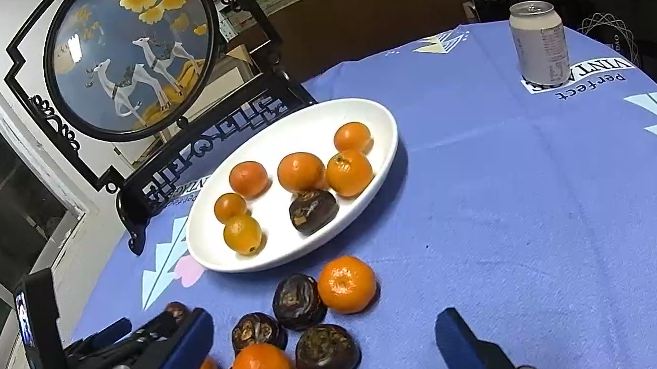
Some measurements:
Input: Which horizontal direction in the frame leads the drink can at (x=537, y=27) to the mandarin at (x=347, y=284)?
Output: left
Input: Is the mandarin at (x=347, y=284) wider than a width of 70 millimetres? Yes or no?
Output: no
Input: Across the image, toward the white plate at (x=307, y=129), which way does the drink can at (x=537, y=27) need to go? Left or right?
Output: left
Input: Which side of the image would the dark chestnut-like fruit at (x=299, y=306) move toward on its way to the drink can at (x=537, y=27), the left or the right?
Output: right
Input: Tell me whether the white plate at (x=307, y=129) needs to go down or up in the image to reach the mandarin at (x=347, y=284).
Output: down
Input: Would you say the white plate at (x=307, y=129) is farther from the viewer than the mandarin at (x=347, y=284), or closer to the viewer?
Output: farther
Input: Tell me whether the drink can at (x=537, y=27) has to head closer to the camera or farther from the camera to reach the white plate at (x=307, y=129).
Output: farther
